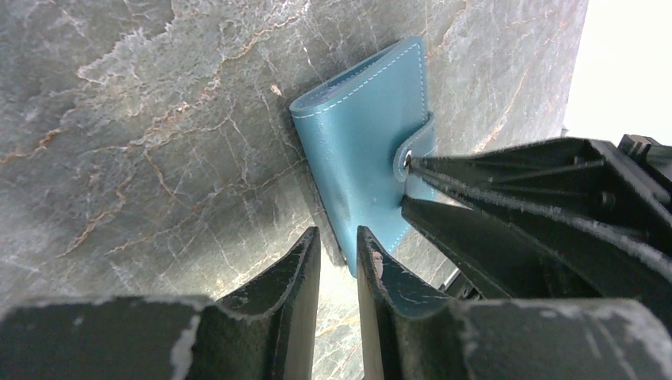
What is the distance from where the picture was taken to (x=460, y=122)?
0.25m

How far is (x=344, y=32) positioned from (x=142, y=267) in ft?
0.39

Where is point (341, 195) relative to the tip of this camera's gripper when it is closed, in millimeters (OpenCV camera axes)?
(2, -16, 4)

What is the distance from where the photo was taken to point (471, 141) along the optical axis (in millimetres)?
273

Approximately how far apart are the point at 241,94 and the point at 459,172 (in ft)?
0.33

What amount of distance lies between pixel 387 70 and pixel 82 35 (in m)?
0.11

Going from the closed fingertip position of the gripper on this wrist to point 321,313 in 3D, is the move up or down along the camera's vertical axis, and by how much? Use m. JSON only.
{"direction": "down", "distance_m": 0.051}

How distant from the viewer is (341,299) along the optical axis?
20.4 centimetres

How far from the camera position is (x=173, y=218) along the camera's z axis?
0.12m

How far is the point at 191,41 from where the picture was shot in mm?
103

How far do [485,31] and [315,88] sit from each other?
0.16 m

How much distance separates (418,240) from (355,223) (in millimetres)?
108

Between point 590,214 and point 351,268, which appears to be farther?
point 351,268

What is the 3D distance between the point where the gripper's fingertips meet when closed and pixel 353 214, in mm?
16

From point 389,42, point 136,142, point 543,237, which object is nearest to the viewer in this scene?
point 136,142

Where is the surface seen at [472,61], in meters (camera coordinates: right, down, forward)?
(0.091, -0.090, 0.237)

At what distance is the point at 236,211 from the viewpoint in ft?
0.43

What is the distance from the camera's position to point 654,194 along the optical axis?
0.383 ft

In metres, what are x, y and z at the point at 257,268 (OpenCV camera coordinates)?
(-0.036, 0.034, 0.149)

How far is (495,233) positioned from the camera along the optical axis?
16.9cm

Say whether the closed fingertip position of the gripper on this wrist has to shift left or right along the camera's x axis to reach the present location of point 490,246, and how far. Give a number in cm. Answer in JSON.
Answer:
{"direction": "right", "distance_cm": 7.3}

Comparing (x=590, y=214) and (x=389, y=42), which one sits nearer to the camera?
(x=590, y=214)

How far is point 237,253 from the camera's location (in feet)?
0.46

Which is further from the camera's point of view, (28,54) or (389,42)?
(389,42)

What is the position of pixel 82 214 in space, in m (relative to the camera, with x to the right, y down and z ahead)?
(-0.073, 0.006, 0.095)

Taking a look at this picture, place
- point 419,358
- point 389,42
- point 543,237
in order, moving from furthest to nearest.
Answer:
point 389,42 > point 543,237 > point 419,358
